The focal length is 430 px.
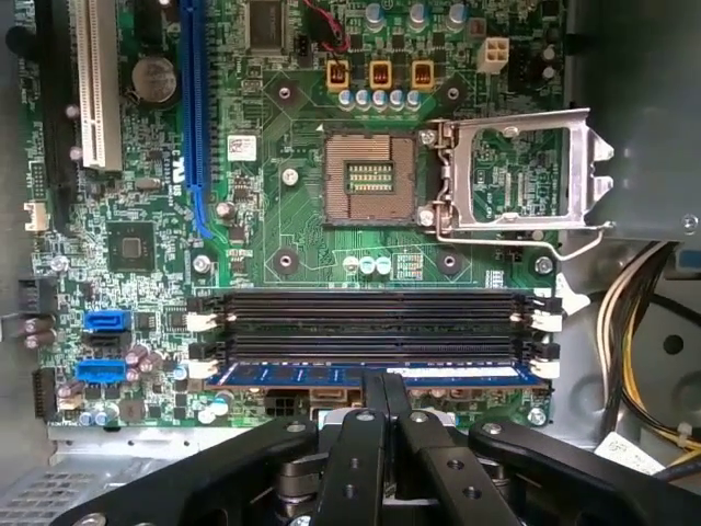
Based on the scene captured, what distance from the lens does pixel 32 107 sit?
0.19 metres

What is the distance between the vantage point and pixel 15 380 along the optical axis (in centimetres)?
19.4

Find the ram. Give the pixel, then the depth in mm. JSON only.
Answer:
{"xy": [438, 374], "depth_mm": 180}

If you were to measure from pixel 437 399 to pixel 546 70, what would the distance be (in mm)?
151

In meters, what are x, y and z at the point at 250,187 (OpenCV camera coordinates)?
(-0.046, -0.037, 0.197)

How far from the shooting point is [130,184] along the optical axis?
19.7cm

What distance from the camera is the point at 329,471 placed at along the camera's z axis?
8.7 centimetres

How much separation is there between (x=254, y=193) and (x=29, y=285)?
11.0cm

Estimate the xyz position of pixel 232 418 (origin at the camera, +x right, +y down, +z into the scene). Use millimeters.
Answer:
(-57, 72, 207)

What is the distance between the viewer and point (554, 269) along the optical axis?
0.653 feet

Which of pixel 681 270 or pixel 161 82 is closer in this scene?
pixel 161 82

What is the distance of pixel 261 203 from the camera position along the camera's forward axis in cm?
19.7

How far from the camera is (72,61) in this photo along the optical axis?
18.5 cm

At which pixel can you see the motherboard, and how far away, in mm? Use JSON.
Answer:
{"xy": [284, 208], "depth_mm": 198}

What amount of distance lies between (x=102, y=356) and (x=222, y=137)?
0.12 metres

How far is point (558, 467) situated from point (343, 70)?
164 millimetres

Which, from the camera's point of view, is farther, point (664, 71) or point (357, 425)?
point (664, 71)

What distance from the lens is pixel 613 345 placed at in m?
0.20

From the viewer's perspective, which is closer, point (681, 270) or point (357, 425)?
point (357, 425)
